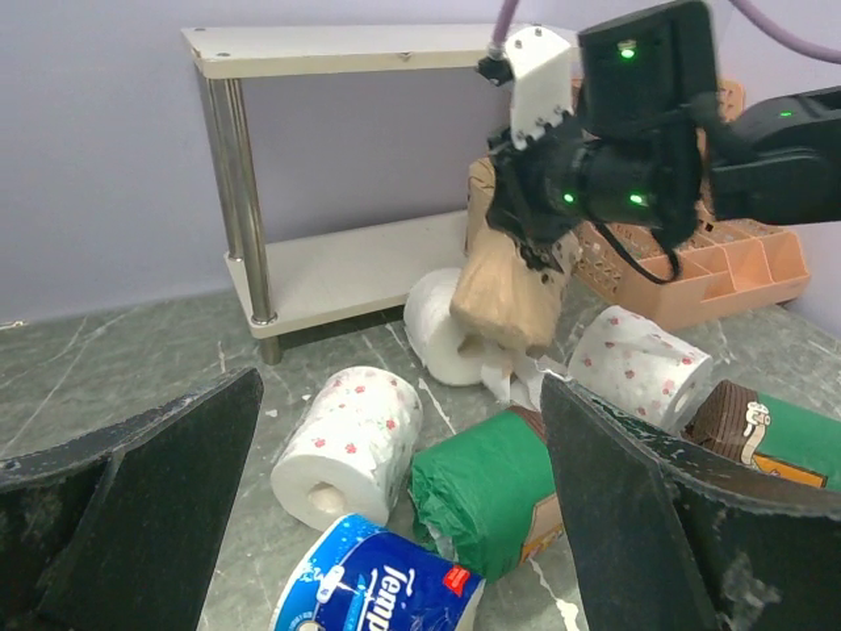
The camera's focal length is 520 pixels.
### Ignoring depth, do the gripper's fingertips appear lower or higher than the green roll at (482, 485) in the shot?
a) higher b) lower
a)

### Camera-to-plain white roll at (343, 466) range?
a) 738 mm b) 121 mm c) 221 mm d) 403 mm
d)

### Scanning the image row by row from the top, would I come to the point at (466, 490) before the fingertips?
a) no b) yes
a)

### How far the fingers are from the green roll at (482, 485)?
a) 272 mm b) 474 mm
a)

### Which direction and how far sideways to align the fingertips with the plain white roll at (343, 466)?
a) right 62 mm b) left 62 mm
b)

